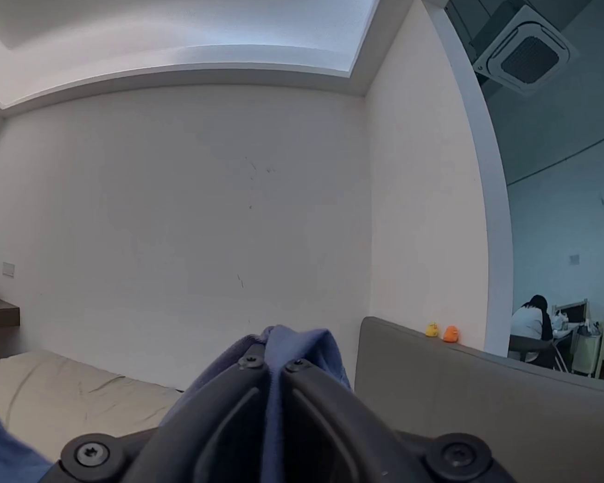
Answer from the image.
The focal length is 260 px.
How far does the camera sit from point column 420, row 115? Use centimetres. Point column 420, row 115 sits about 91.9 centimetres away.
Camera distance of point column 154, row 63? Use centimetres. Depth: 132.0 centimetres.
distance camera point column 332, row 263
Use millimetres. The depth is 1376 millimetres.
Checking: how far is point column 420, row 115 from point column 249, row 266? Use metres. The distance is about 1.065 metres.
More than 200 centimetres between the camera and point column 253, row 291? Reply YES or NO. NO.
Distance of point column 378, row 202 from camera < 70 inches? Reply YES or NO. YES.
